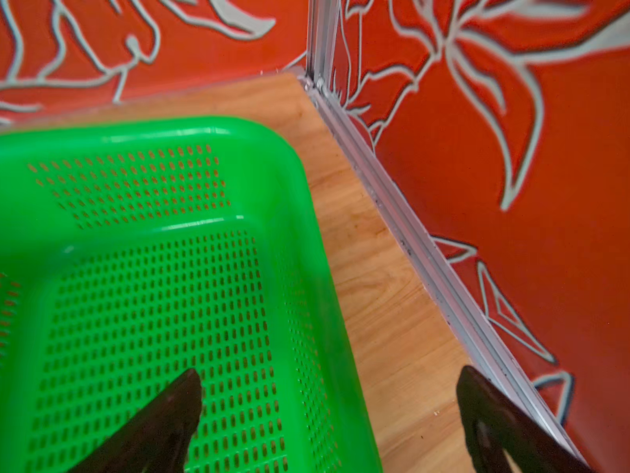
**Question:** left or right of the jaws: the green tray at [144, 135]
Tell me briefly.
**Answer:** Should be left.

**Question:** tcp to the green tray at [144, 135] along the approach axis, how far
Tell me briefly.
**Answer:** 157 mm ahead.

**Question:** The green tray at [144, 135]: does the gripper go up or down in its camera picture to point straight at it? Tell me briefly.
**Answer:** Up.

